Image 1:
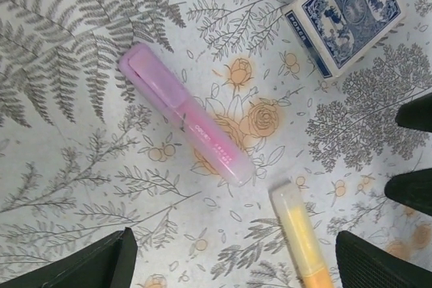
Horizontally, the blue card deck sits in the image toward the right.
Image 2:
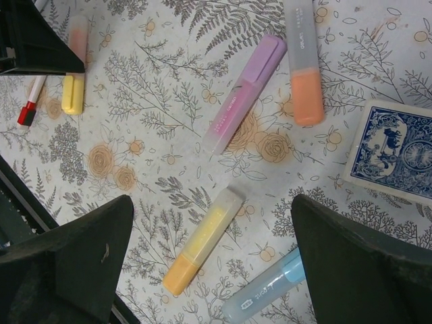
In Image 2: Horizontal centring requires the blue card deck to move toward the left.
